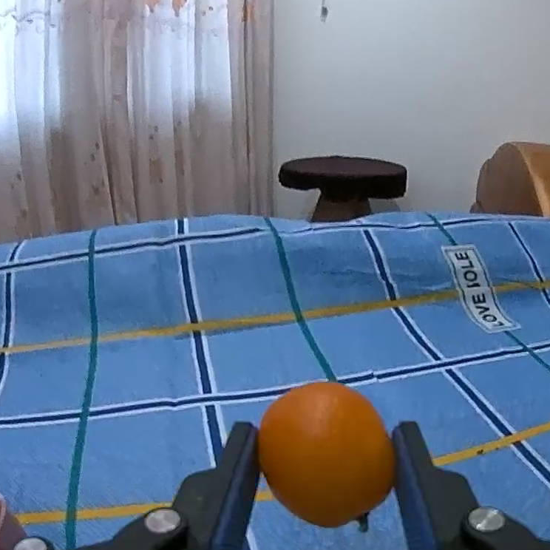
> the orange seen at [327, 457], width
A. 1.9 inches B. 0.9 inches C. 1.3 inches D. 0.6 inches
C
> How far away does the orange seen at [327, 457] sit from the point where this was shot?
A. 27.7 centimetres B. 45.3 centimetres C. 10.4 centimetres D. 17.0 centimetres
C
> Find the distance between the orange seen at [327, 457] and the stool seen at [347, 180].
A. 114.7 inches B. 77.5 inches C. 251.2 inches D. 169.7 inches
B
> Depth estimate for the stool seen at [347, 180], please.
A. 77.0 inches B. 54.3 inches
A
